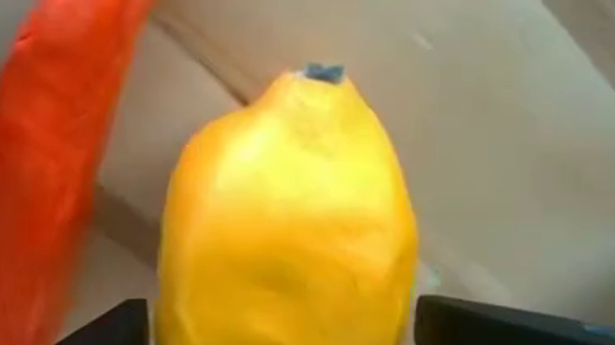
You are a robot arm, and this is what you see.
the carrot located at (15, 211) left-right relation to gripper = left
